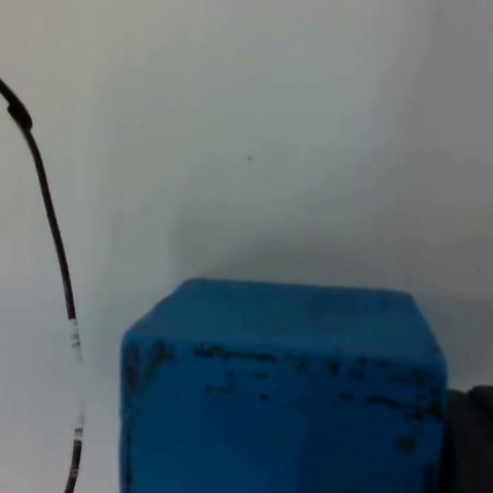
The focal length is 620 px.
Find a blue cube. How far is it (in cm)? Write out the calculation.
Position in the image: (261, 385)
Opposite edges: (121, 386), (445, 386)
Apparent size = 445 - 121 = 324 px
Actual size ≈ 5.1 cm
Distance = focal length · actual size / apparent size = 620 · 5.1 / 324 = 9.8 cm
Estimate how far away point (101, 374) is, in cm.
15.5
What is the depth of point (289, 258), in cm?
14.3
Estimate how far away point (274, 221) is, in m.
0.14
